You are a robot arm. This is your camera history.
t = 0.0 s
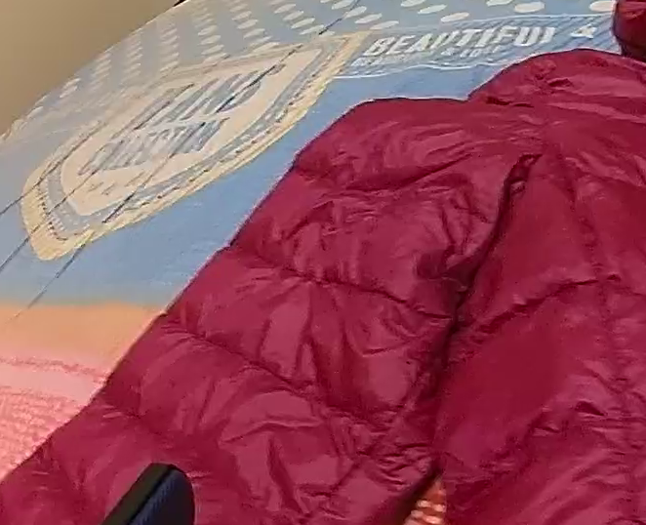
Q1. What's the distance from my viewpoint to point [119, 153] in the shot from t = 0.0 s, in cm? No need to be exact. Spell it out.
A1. fifty-two centimetres

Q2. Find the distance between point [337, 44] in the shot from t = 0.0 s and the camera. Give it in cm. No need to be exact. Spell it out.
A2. fifty-seven centimetres

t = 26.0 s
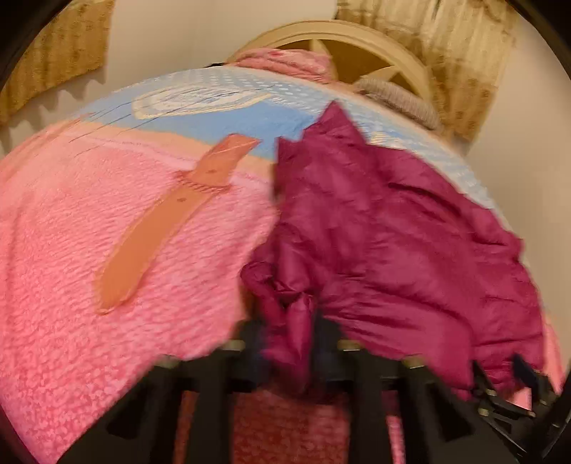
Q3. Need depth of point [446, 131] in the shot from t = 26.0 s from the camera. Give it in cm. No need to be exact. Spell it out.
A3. one hundred nineteen centimetres

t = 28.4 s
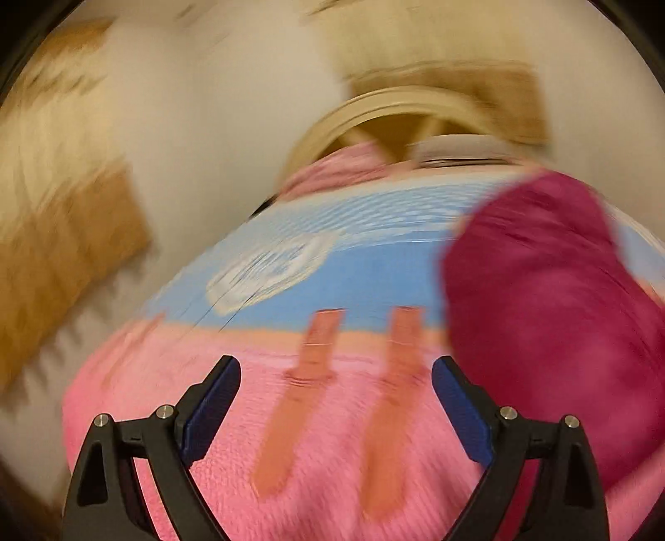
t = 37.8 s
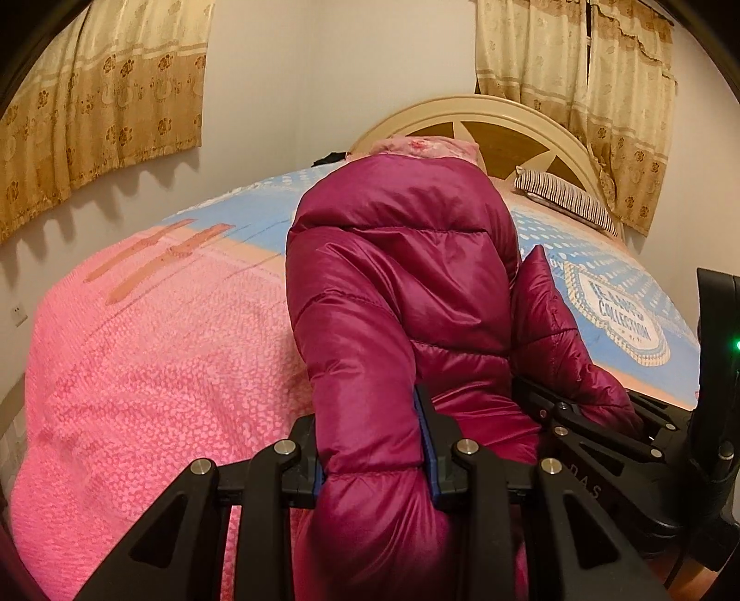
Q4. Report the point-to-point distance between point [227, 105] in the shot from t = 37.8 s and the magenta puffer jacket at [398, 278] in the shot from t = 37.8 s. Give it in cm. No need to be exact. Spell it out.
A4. one hundred seventy-two centimetres

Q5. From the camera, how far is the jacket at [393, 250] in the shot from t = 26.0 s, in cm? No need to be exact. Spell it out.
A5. fifteen centimetres

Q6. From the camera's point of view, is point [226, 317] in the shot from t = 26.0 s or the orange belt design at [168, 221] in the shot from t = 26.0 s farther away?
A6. the orange belt design at [168, 221] in the shot from t = 26.0 s

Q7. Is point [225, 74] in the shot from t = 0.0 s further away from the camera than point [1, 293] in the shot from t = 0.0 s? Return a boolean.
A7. true

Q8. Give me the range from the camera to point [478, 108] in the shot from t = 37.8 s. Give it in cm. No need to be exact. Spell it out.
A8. one hundred twenty-six centimetres

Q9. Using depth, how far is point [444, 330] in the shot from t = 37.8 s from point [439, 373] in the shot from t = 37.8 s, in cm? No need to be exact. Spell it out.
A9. two centimetres

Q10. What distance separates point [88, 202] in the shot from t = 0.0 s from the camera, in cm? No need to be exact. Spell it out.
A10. forty-six centimetres

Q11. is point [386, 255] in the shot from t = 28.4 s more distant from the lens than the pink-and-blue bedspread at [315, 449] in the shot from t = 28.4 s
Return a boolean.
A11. true

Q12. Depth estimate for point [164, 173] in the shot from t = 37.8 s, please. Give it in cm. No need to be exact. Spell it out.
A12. one hundred centimetres

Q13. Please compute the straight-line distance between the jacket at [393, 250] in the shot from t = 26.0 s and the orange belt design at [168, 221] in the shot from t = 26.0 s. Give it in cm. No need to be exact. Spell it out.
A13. eighteen centimetres

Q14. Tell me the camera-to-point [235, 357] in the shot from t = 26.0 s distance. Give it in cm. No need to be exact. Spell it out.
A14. seven centimetres

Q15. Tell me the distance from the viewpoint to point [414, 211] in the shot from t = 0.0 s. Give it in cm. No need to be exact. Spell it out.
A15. twenty-three centimetres

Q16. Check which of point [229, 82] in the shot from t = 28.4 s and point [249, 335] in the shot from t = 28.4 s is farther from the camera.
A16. point [229, 82] in the shot from t = 28.4 s

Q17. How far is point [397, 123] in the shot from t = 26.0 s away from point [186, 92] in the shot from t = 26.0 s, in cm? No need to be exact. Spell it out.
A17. seventy-seven centimetres

